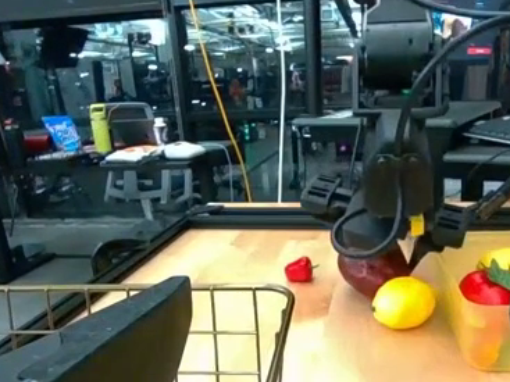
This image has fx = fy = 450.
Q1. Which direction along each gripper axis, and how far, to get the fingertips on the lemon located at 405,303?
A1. 0.078 m right, 0.177 m down and 0.294 m forward

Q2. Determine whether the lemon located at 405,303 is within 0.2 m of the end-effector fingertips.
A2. no

